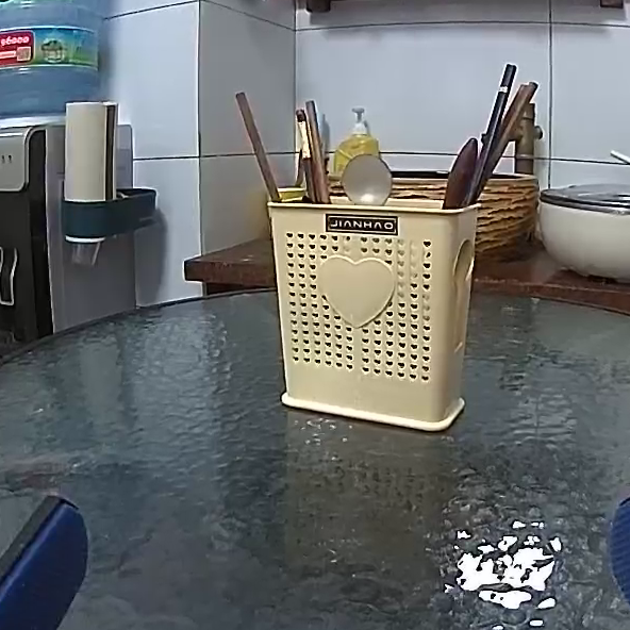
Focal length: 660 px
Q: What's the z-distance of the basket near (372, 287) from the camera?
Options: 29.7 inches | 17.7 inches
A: 17.7 inches
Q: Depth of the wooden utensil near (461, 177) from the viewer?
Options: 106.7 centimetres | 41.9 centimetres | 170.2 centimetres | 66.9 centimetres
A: 41.9 centimetres
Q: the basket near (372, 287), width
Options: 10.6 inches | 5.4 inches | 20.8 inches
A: 5.4 inches
